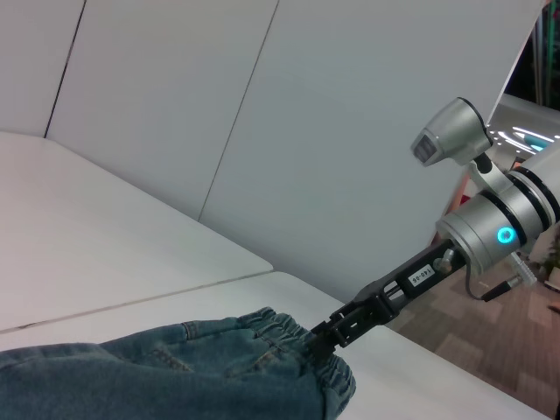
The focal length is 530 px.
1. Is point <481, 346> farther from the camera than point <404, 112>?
yes
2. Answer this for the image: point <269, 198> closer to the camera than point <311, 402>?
no
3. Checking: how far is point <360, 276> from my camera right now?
837 millimeters
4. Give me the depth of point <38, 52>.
961 millimeters
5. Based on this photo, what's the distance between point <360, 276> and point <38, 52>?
689 millimeters
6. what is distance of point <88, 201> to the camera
813 millimeters
